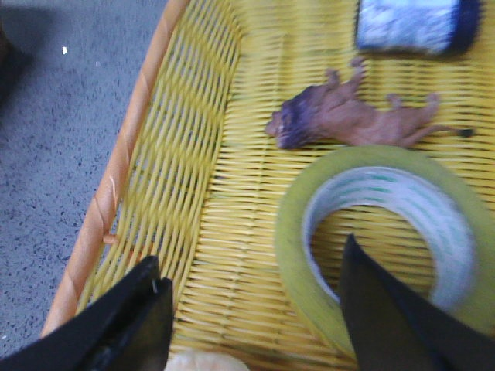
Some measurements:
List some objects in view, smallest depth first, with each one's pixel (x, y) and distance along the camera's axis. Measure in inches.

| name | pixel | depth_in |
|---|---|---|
| tape roll | [455, 225] | 7.8 |
| brown toy lion | [332, 109] | 10.0 |
| blue battery | [428, 27] | 10.3 |
| yellow wicker basket | [192, 179] | 10.5 |

